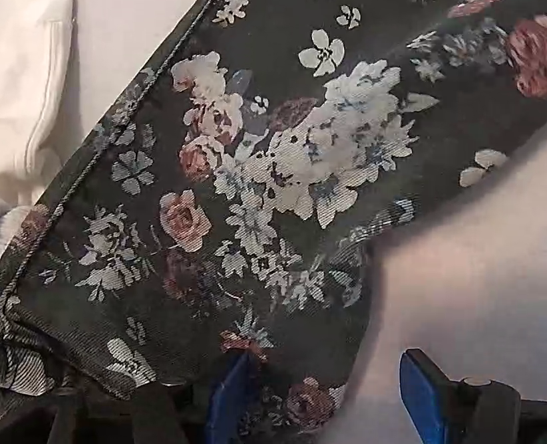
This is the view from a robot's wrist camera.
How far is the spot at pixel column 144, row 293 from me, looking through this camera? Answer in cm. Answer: The spot at pixel column 144, row 293 sits about 16.3 centimeters away.
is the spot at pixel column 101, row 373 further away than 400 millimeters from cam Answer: No.
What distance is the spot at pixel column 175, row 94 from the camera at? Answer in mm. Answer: 164 millimeters or so.
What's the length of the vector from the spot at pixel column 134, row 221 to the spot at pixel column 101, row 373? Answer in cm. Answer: Best guess: 5.3 centimeters.
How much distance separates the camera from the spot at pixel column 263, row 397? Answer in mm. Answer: Close to 151 millimeters.
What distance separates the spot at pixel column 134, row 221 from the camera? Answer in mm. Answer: The depth is 164 millimeters.
